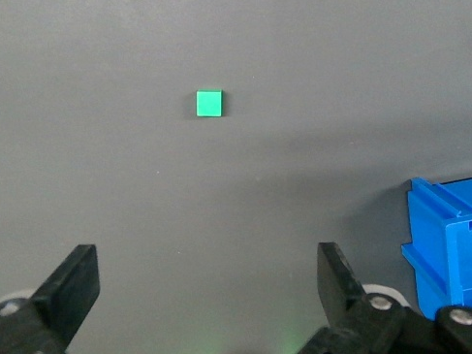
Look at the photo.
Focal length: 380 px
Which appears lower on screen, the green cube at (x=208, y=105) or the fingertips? The fingertips are lower in the frame.
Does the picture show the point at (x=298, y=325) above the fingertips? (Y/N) N.
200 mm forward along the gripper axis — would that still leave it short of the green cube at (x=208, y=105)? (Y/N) Y
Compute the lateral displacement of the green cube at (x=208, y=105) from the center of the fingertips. I'd say 1.0 in left.
